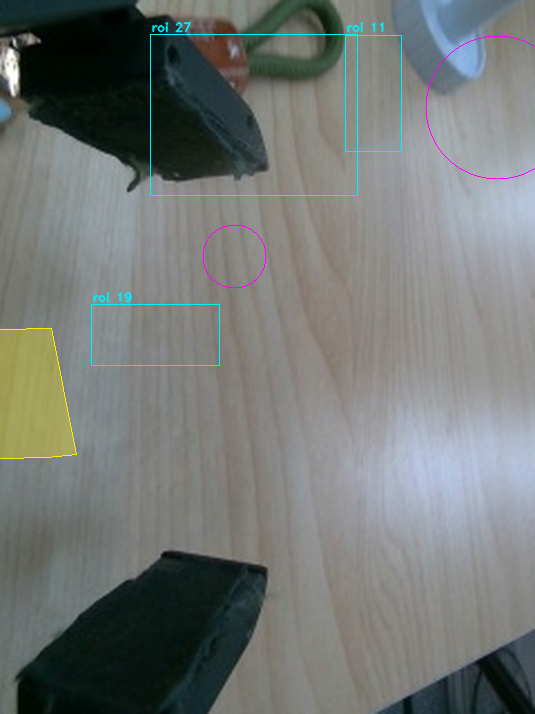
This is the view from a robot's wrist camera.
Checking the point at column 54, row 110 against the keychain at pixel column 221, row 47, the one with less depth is the point at column 54, row 110.
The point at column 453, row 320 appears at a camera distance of 226 mm.
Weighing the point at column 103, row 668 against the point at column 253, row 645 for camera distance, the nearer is the point at column 103, row 668.
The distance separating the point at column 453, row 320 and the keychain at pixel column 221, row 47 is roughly 152 mm.
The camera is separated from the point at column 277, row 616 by 150 mm.
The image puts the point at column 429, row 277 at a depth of 219 mm.
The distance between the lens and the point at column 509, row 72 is 306 mm.
